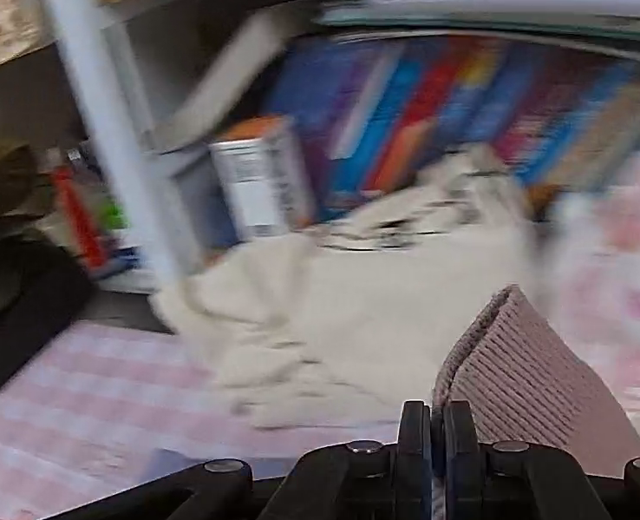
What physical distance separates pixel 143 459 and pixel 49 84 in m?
0.653

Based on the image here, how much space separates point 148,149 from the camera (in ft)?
1.800

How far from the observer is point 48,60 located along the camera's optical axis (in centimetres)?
90.1

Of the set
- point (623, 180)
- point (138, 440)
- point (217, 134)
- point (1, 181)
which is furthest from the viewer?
point (1, 181)

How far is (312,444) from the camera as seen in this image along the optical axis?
0.455 metres

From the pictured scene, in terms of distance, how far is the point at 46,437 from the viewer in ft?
1.790

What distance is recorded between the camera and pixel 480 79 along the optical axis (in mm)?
450

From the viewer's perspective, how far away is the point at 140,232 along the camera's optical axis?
57.7 cm

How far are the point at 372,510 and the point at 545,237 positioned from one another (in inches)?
14.54

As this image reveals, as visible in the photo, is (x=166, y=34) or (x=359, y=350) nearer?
(x=359, y=350)

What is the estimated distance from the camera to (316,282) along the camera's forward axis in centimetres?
49.5

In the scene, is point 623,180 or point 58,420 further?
point 58,420

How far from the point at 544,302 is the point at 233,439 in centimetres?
25.4

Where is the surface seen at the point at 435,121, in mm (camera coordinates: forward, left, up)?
(482, -87, 106)

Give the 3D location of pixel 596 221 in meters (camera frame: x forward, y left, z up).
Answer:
(0.358, -0.162, 0.023)

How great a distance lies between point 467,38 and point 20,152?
525 mm

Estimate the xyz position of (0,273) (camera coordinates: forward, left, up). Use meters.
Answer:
(0.663, 0.360, -0.015)

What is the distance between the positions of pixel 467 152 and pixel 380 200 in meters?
0.079

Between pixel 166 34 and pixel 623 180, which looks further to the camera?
pixel 166 34

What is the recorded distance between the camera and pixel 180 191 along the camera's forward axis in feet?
1.943

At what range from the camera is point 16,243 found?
0.714 meters

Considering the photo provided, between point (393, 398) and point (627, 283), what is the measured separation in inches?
7.58

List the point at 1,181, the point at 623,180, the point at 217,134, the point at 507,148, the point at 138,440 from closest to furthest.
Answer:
1. the point at 623,180
2. the point at 507,148
3. the point at 138,440
4. the point at 217,134
5. the point at 1,181
